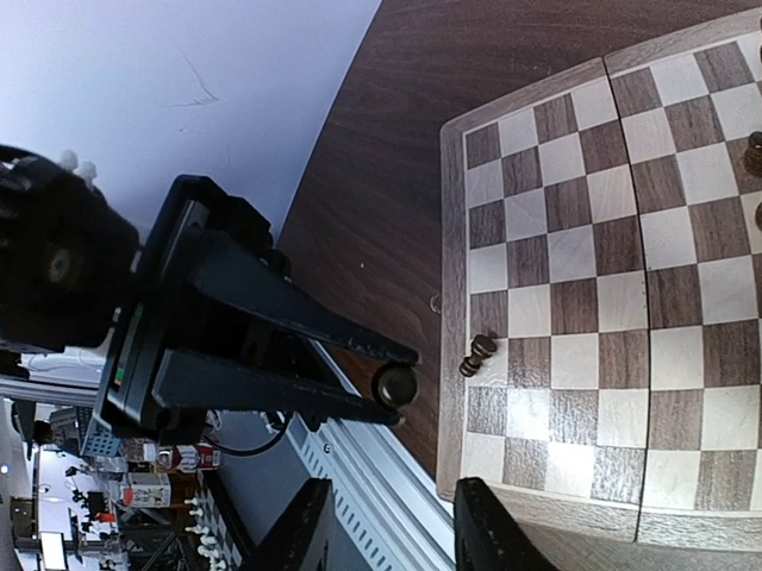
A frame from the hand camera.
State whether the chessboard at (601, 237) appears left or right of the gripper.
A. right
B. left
A.
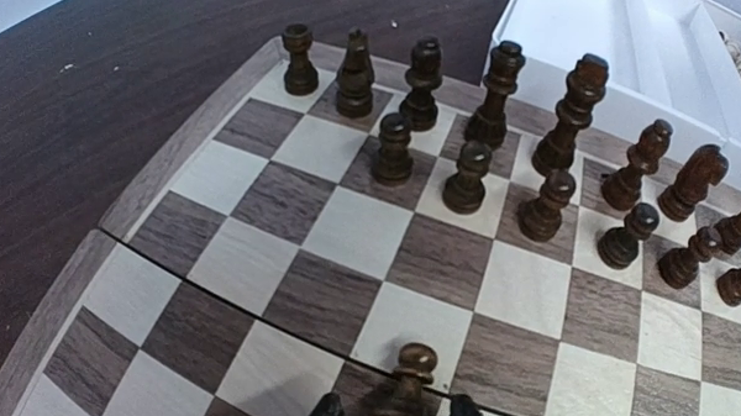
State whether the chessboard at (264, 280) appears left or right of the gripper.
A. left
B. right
A.
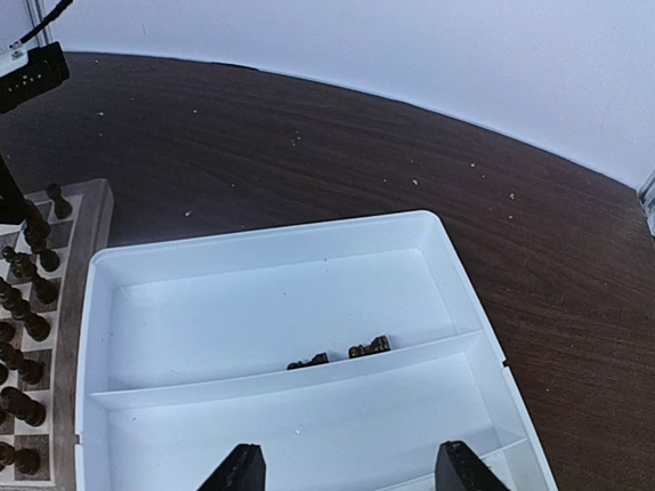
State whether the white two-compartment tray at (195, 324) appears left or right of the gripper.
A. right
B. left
B.
